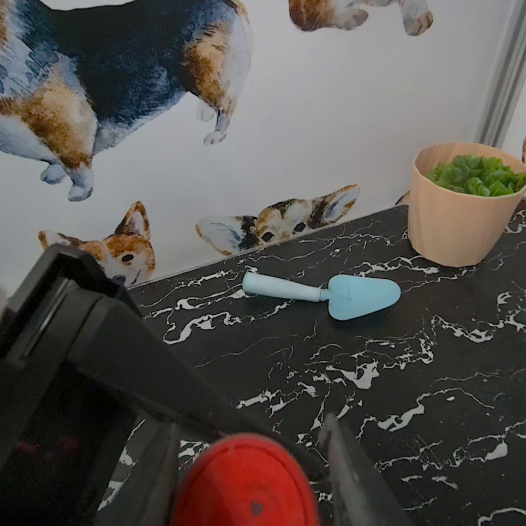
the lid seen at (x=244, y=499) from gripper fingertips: 17 millimetres
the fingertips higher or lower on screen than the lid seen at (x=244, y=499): higher
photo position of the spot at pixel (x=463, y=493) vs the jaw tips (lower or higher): lower
